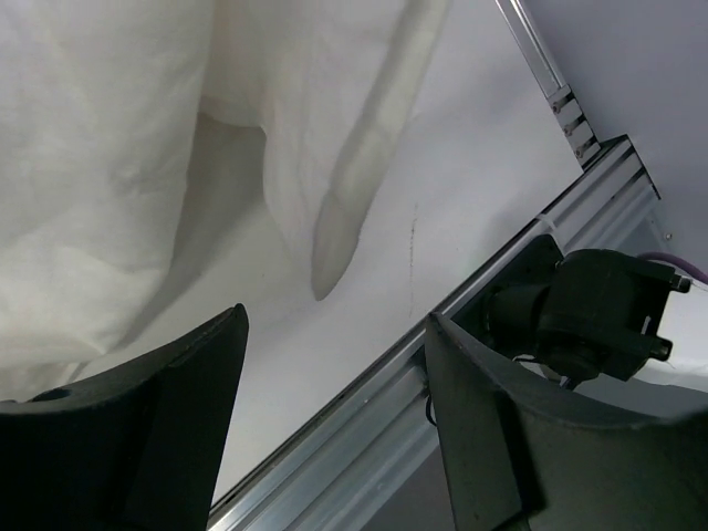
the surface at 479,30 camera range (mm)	433
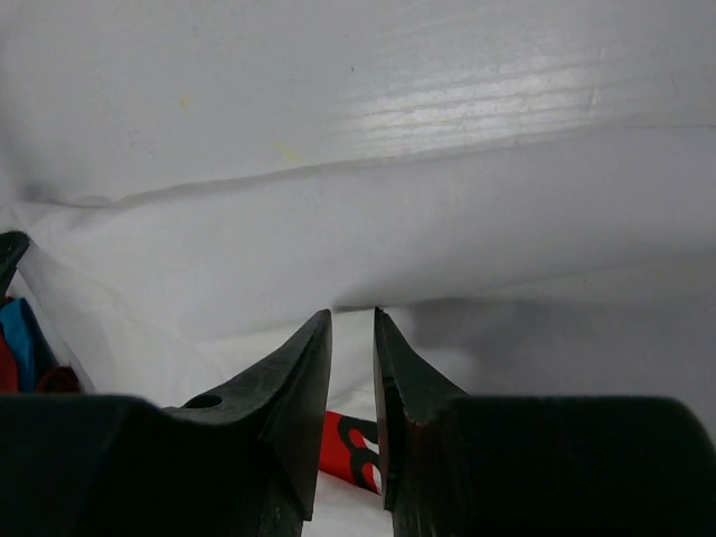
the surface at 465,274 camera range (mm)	139
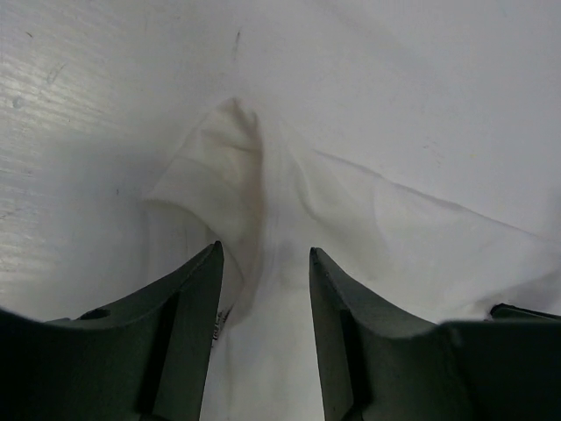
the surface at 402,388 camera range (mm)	47
